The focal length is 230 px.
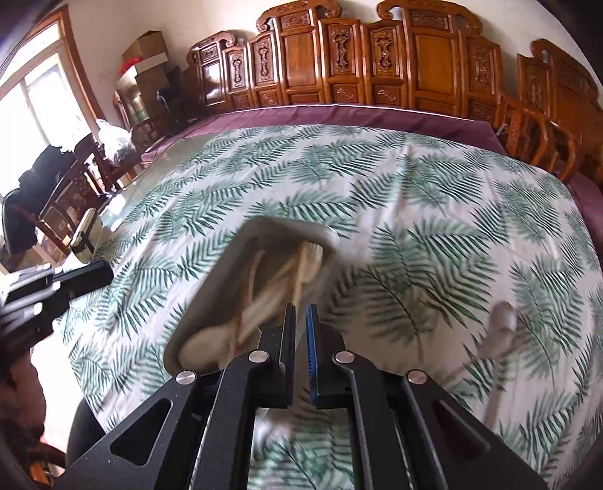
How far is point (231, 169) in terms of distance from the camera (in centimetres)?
49.4

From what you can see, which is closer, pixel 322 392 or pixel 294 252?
pixel 322 392

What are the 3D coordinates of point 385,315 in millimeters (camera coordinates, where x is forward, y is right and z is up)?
(227, 90, -64)

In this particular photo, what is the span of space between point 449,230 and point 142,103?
2.02m

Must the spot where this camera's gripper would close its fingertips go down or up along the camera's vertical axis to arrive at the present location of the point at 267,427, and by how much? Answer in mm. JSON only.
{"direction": "down", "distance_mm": 129}

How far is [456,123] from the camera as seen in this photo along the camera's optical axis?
711mm

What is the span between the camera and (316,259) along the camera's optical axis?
27.0cm

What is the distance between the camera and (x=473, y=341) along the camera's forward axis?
182 millimetres

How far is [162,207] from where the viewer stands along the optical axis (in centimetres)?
46.2

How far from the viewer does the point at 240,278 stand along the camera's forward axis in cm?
27.4

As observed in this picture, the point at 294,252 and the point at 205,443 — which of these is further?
the point at 294,252

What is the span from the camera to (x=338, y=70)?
2.962 ft

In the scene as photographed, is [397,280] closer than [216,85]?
Yes

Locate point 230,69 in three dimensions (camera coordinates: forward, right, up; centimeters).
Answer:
(113.5, -46.1, 123.1)

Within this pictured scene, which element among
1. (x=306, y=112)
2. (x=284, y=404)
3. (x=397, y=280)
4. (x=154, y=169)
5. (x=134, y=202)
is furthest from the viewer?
(x=306, y=112)

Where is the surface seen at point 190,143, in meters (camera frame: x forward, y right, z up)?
(0.731, -0.413, 0.419)

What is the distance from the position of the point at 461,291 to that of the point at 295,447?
24.2 cm

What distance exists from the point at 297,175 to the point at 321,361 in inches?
15.16

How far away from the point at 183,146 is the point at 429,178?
2.659 ft

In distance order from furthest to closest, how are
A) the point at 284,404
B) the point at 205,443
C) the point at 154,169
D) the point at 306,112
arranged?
the point at 306,112 → the point at 154,169 → the point at 284,404 → the point at 205,443

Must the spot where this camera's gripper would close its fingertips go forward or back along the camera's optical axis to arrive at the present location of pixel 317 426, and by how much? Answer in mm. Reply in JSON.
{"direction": "forward", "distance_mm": 41}

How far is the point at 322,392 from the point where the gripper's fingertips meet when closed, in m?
0.06

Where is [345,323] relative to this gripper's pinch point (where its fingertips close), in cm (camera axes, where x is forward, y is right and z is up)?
(10.3, 4.6, -3.5)

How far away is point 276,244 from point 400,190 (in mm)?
216

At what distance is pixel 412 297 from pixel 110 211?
83.3 cm

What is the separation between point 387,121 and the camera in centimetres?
77.5

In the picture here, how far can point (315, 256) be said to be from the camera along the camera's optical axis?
271 millimetres
